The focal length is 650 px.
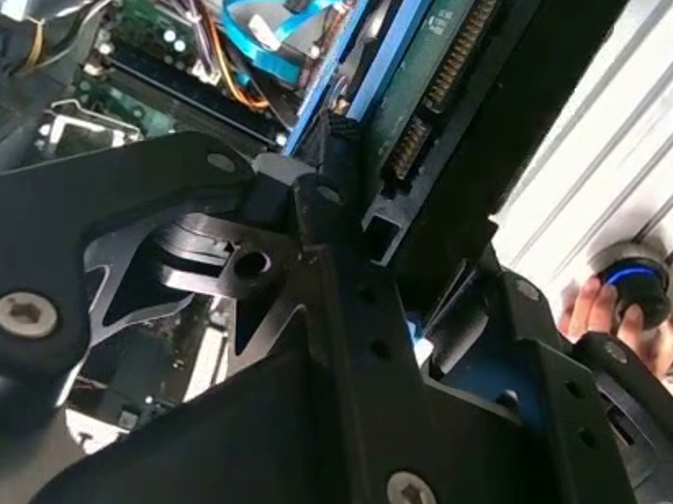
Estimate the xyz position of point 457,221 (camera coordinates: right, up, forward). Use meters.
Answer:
(0.022, 0.006, 0.120)

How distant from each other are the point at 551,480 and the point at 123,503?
49 millimetres

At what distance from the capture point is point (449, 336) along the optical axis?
128mm

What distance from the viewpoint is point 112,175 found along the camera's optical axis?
0.310 feet

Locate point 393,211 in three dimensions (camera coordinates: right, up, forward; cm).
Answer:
(1.1, 0.8, 12.3)

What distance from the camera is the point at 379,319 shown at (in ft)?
0.287

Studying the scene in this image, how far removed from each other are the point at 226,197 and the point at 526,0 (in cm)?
5.9

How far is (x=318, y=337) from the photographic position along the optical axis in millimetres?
85

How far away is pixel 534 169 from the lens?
536 mm

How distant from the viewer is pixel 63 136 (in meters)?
0.495

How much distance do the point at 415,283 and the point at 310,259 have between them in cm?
3.2

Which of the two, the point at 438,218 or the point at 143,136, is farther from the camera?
the point at 143,136

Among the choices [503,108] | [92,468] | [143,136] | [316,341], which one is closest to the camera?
[92,468]

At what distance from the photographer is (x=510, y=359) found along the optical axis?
0.107 m

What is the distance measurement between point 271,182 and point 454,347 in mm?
47

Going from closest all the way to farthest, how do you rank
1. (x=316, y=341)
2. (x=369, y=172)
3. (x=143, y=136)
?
(x=316, y=341)
(x=369, y=172)
(x=143, y=136)

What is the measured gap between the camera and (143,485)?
0.206 ft

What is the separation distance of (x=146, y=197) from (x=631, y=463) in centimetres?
8.9

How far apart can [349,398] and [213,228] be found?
0.044 m

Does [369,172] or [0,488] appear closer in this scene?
[0,488]

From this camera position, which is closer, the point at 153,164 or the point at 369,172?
the point at 153,164

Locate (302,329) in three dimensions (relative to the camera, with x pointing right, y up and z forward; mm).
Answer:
(-5, -11, 93)

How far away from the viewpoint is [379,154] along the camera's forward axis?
0.442ft
